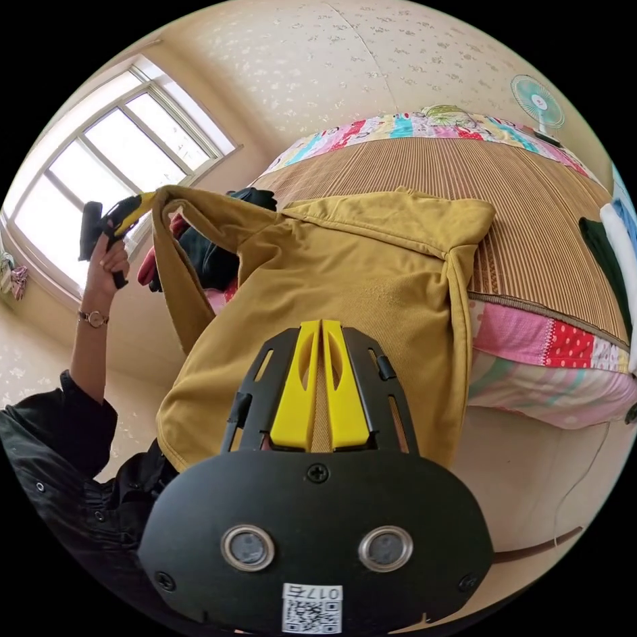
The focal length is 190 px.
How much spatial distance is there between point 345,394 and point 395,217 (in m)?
0.318

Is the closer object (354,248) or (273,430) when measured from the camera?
(273,430)

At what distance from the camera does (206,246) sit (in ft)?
1.301

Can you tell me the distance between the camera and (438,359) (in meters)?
0.148

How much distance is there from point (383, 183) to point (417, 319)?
1.360 feet

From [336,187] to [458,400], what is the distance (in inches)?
22.24

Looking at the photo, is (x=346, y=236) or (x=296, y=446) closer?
(x=296, y=446)

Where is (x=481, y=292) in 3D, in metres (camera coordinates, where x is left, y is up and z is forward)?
(-0.204, 0.035, 0.183)

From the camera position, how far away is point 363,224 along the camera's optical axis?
29.8cm

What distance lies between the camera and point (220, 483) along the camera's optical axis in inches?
1.42

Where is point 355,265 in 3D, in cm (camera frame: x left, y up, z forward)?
(-5.2, 7.5, 26.0)

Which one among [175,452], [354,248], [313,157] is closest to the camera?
[175,452]

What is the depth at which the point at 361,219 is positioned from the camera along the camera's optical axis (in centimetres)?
30.8

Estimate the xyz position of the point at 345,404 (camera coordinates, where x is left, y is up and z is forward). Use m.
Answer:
(-0.011, -0.034, 0.069)

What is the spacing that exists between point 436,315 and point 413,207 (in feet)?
0.761

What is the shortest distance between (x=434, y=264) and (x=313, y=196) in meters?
0.434

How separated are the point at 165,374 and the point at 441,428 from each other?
1634 mm

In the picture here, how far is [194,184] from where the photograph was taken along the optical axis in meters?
1.033

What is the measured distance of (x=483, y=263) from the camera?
0.197 meters

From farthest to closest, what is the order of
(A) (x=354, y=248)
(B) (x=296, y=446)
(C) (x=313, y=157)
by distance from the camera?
1. (C) (x=313, y=157)
2. (A) (x=354, y=248)
3. (B) (x=296, y=446)

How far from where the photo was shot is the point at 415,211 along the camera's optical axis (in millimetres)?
273

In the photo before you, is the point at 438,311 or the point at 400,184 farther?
the point at 400,184

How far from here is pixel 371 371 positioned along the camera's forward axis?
3.24 inches
